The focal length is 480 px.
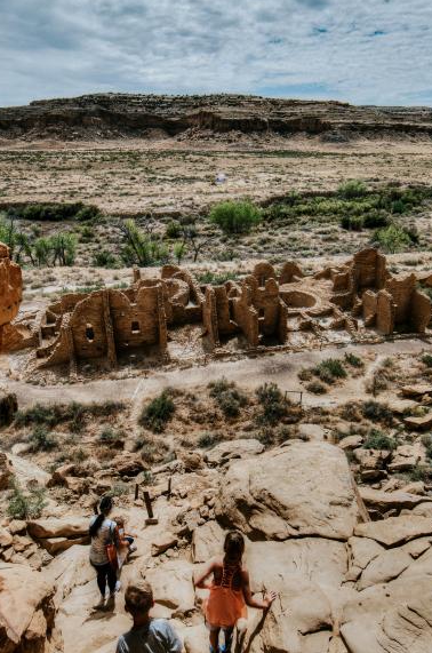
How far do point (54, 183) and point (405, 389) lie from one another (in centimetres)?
6367

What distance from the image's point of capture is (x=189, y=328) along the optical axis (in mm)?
24808

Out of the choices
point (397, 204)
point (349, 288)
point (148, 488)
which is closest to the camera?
point (148, 488)

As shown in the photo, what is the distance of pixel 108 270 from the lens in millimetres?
36314

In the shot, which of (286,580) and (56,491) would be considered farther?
(56,491)

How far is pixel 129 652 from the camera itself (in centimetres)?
475

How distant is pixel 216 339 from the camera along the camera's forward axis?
23143mm

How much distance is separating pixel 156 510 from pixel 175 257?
29967 millimetres

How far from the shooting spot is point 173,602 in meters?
7.80

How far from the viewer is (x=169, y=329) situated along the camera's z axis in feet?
80.8

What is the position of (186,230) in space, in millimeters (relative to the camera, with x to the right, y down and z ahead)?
(-2936, -9486, 48194)

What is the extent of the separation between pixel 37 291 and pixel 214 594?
28127 millimetres

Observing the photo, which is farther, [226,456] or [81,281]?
[81,281]

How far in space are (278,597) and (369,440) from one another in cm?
938

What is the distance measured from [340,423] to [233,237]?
105ft

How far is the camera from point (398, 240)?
133ft

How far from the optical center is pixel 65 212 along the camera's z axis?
182ft

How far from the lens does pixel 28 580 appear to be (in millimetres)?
7596

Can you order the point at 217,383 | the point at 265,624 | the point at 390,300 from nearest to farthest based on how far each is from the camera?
the point at 265,624 < the point at 217,383 < the point at 390,300

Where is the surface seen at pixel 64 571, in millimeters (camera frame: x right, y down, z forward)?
(-2971, 4790, 9152)

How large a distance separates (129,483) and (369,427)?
853cm

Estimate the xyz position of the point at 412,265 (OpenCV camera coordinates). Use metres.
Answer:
(13.94, -4.29, 34.87)

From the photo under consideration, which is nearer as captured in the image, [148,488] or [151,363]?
[148,488]
